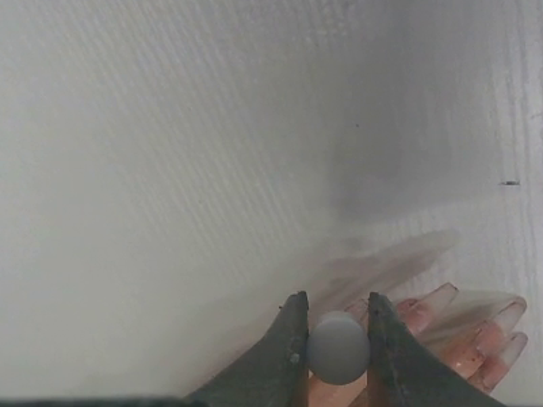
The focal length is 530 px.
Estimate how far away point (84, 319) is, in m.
0.226
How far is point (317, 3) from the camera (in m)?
0.133
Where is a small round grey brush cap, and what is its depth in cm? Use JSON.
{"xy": [339, 348], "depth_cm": 12.3}
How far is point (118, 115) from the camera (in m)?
0.162
